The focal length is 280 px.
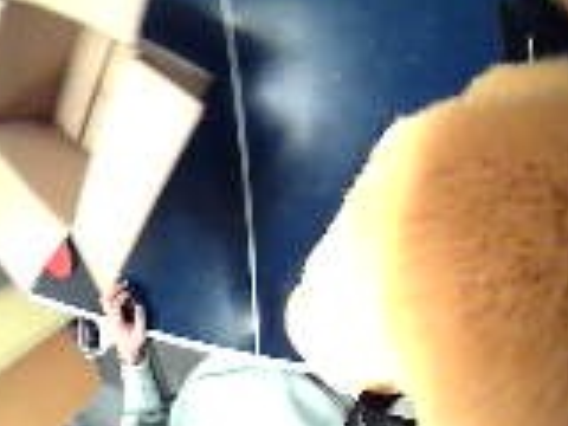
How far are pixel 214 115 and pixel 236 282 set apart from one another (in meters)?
0.25

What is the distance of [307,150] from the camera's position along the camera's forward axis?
34.4cm

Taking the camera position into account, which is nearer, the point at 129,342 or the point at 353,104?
the point at 353,104

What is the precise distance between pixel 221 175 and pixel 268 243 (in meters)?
0.11

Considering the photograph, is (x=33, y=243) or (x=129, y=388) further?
(x=129, y=388)

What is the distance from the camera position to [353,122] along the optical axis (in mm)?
326

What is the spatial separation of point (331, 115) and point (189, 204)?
22.9cm

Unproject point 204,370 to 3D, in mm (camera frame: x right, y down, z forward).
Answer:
(-158, 336, 506)

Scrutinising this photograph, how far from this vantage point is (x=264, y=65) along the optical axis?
1.069 ft

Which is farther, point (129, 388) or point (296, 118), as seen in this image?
point (129, 388)

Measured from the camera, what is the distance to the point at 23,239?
8.82 inches

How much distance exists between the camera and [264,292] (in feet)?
1.33

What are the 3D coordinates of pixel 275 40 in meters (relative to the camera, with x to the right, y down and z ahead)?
(-0.002, -0.214, 0.316)

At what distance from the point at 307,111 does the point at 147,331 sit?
50.0cm

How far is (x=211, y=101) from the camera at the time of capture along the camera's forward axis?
0.35 meters

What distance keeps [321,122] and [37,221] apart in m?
0.35

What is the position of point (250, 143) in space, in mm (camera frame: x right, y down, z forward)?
(-41, -90, 354)

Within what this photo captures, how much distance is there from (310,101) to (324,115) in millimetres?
24

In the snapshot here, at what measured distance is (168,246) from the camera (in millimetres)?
417

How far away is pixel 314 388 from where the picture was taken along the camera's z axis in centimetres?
45.4

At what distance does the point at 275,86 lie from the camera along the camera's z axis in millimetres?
331
